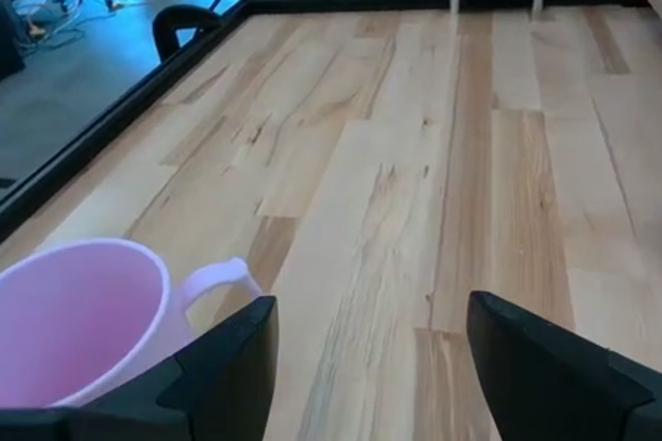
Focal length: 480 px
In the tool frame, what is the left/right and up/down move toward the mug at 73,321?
12.6 centimeters left; 5.7 centimeters down
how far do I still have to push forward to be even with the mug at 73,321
approximately 9.3 centimeters
